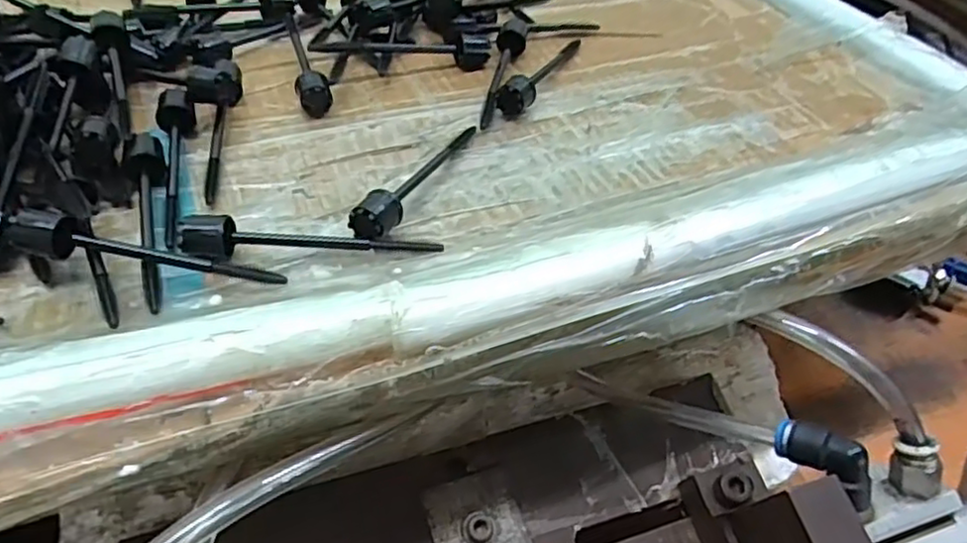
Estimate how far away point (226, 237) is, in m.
0.229
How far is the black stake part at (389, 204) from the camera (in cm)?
26.8
